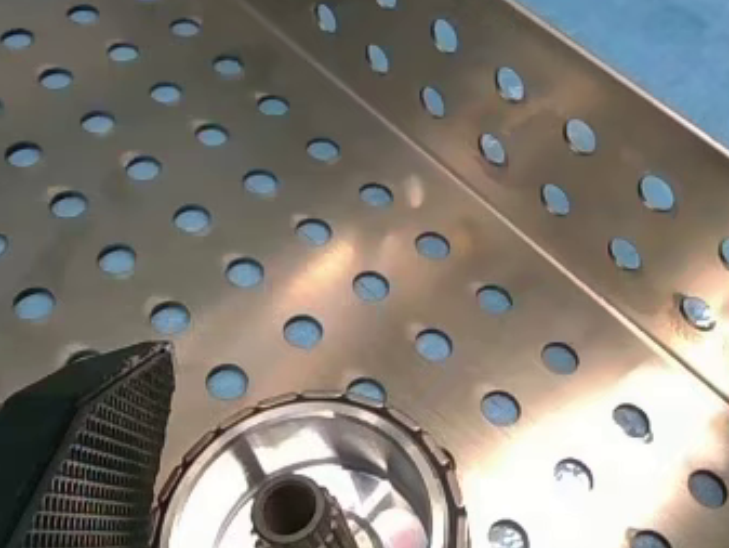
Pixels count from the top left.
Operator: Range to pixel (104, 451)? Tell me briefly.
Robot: It's about 0.079 m away.
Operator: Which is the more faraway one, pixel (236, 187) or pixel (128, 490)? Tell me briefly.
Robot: Pixel (236, 187) is further.
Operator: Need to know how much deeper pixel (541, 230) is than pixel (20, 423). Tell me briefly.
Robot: Around 0.089 m deeper.
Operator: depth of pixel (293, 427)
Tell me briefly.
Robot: Approximately 0.115 m.
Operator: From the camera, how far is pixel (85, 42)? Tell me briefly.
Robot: Pixel (85, 42) sits about 0.194 m away.
